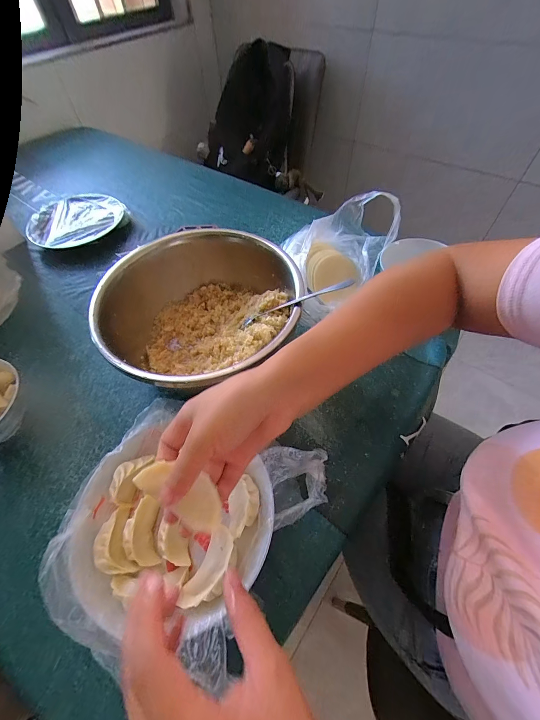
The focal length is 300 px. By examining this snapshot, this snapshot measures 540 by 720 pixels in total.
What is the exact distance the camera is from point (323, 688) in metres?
0.756

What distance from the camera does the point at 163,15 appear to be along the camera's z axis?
1093mm

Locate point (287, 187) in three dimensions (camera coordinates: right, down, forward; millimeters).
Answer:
(66, -659, 1147)

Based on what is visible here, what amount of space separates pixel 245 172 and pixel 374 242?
961mm

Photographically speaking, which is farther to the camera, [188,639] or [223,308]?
[223,308]

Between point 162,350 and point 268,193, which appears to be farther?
point 268,193

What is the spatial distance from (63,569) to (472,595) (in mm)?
330

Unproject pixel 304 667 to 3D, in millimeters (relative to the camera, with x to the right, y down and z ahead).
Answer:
(90, 801, 781)

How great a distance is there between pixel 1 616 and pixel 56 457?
5.96 inches

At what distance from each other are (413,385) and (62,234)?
0.693m

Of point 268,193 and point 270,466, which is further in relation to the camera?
point 268,193

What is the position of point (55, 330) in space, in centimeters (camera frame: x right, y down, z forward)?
(-34.8, -4.8, 48.6)

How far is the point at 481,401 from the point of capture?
1200 millimetres

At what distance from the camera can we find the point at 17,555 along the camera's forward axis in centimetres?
31.5

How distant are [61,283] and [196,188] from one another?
368 millimetres

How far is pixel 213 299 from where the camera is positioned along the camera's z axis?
0.472 meters

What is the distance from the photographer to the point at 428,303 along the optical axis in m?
0.262

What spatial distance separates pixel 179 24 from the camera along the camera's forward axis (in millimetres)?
1091

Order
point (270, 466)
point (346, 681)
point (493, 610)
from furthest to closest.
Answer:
point (346, 681) → point (270, 466) → point (493, 610)

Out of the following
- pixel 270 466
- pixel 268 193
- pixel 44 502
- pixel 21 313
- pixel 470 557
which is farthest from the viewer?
pixel 268 193

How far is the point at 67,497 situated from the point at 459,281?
1.508ft

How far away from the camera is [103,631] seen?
24.8 centimetres

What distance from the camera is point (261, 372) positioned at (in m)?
0.214
